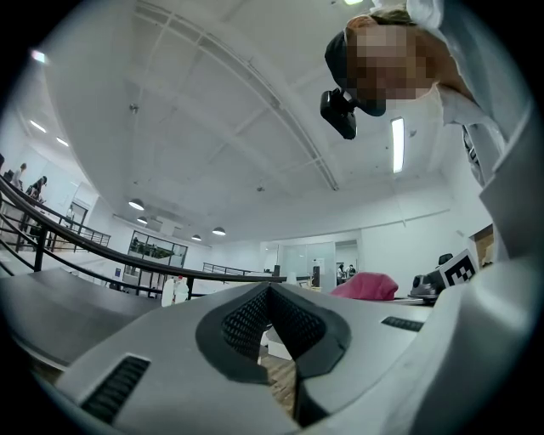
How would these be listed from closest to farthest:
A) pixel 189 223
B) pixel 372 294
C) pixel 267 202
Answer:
pixel 372 294
pixel 267 202
pixel 189 223

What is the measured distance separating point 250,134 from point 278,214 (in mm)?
2720

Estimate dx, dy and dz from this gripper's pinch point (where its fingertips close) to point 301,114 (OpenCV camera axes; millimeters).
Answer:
(466, -1750, 1633)

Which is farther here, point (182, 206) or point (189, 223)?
point (189, 223)

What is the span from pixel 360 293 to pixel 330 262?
5339 millimetres

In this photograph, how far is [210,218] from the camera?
6.245 m

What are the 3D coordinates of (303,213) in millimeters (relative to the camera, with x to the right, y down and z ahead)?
(978, -116, 3914)

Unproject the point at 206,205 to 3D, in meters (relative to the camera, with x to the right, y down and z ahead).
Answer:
(-2.801, -0.525, 5.132)

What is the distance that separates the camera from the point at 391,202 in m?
2.530

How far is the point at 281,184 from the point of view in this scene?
11.783 ft

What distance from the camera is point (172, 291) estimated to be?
67.4 cm

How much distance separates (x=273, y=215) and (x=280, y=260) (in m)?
2.476

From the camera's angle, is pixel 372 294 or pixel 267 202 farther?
pixel 267 202

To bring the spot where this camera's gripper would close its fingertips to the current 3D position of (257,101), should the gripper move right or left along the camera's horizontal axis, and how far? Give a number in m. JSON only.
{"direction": "left", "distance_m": 0.267}

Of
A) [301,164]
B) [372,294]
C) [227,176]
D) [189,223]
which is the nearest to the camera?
[372,294]

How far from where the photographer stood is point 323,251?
5.004 m

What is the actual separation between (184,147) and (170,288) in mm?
3344

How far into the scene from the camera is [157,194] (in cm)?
433.6

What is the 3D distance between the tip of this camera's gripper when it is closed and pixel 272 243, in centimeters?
587.2

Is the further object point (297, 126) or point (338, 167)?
point (338, 167)

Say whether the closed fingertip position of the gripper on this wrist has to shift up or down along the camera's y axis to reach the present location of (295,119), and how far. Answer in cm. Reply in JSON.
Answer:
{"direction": "up", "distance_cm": 164.0}

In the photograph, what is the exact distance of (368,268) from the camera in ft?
8.534

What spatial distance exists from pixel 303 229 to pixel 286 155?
7.089 ft

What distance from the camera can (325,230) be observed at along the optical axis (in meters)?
3.387

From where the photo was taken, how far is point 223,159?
9.956 ft

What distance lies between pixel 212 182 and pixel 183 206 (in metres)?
2.581

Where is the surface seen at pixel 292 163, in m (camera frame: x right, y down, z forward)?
(0.509, -1.349, 3.040)
